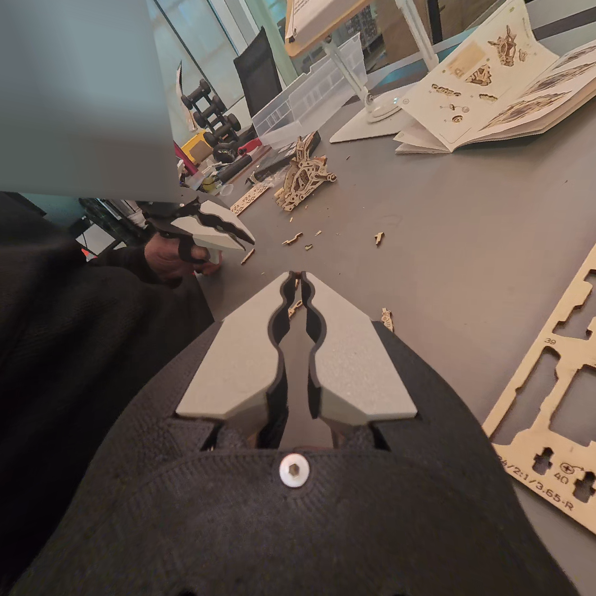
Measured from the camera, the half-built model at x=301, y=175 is 41.0cm away.
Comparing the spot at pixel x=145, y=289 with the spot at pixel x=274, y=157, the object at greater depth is the spot at pixel x=274, y=157.
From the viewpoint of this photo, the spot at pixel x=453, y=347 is 15.3cm away.
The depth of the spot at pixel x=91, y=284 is 23.6cm.
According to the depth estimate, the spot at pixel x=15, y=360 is 15.2cm from the camera.
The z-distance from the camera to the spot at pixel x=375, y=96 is 58.0cm.
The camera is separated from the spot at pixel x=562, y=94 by 21.2cm.
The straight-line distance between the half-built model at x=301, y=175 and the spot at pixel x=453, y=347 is 35.7cm.
